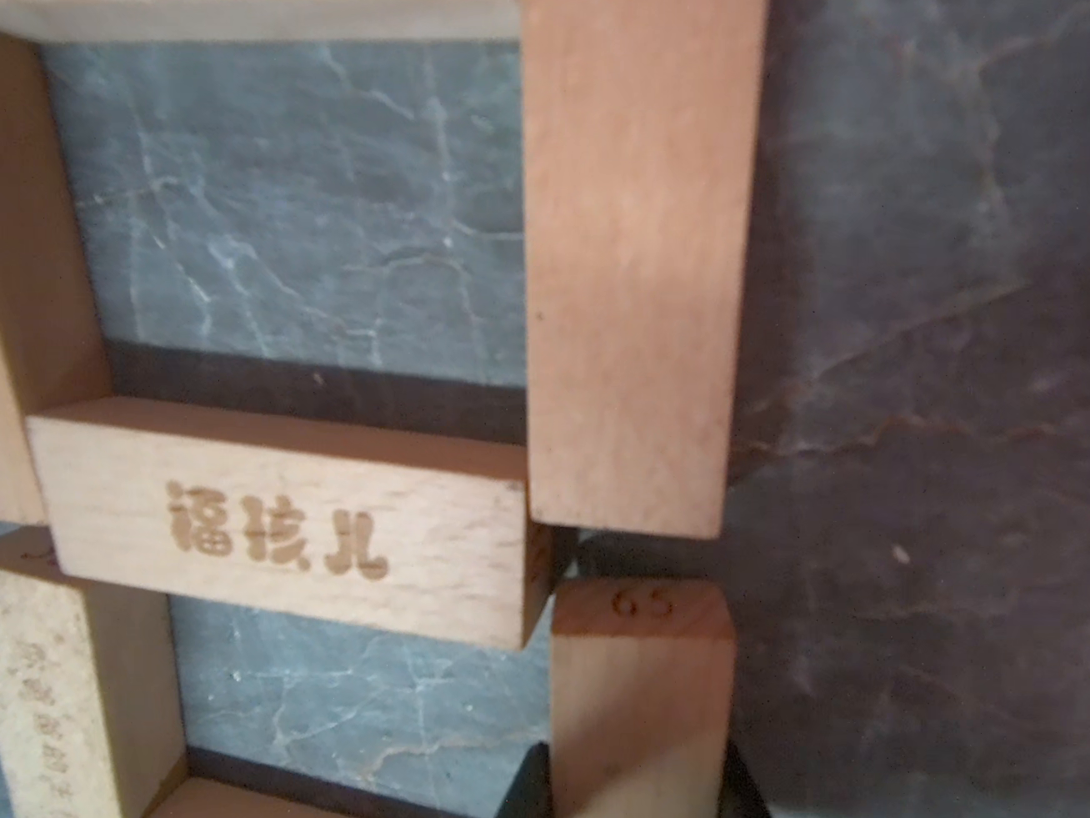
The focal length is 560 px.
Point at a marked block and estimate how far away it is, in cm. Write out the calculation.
Position in the image: (642, 637)
Edge pixels: (552, 776), (720, 776)
Apparent size = 720 - 552 = 168 px
Physical size ≈ 2.3 cm
Depth = focal length · physical size / apparent size = 560 · 2.3 / 168 = 7.7 cm
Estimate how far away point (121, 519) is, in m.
0.084
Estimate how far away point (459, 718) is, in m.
0.104
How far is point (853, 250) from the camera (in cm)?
7.2
